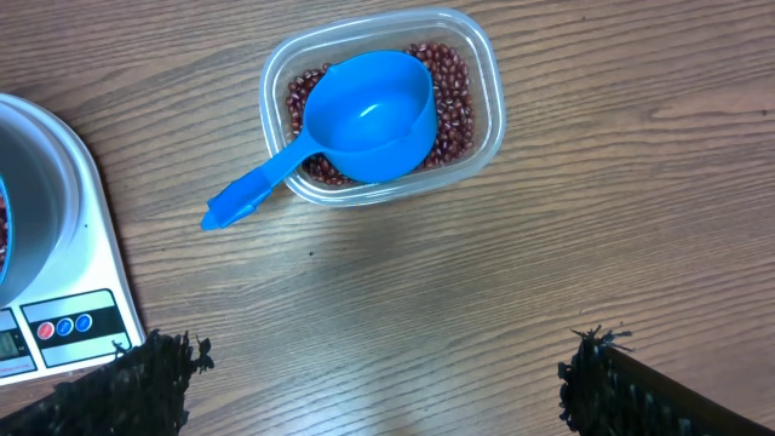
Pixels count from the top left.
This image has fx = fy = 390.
left/right shift for the scale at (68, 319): left: 24.7 cm
gripper advance to level with the blue scoop: 23.4 cm
the scale axial distance ahead of gripper: 16.9 cm
pre-approach fingertip alignment for the blue scoop: left: 1.3 cm, up: 2.1 cm
